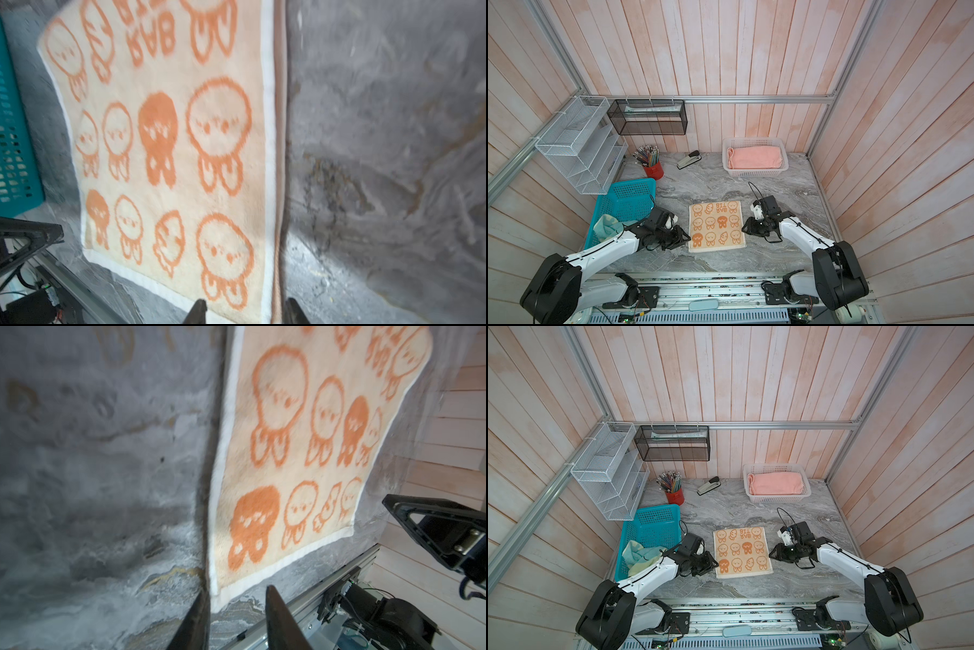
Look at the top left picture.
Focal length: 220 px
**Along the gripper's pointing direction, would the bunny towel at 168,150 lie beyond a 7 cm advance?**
yep

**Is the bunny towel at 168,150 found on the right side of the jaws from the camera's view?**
nope

